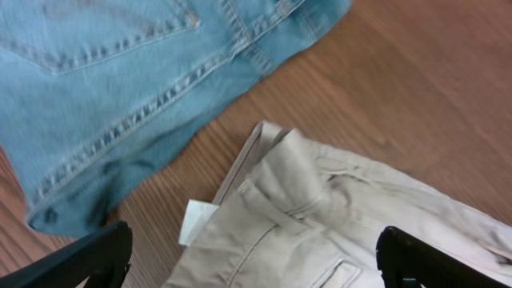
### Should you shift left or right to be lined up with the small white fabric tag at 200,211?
left

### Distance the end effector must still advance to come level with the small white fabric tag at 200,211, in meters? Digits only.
0.099

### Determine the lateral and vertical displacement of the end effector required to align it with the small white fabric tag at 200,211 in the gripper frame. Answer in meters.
left: 0.047, down: 0.074

